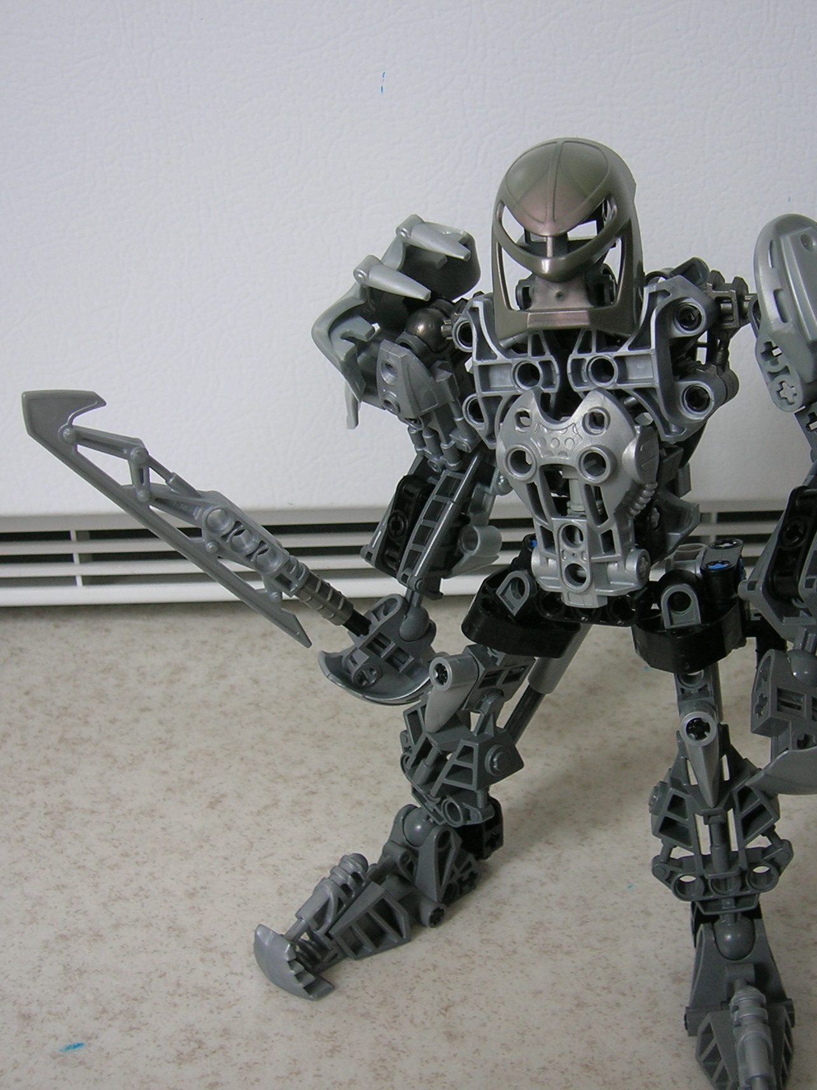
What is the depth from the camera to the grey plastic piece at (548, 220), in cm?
30.8
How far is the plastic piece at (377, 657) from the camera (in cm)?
33.6
